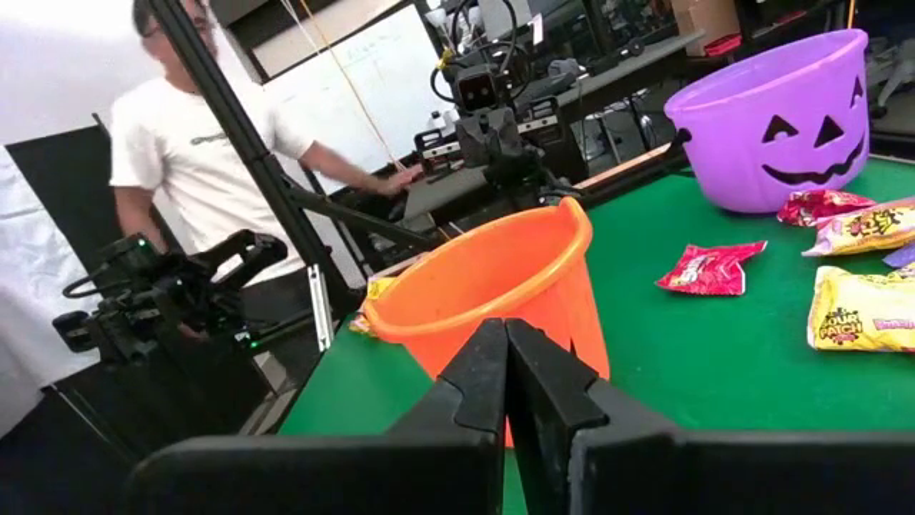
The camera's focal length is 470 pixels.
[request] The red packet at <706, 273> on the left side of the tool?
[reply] no
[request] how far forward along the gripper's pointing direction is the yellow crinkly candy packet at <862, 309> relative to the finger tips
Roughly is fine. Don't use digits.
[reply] sixteen centimetres
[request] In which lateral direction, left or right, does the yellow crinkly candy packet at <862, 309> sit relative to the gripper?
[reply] right
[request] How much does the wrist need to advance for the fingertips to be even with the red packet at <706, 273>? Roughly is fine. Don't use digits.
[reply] twenty-eight centimetres
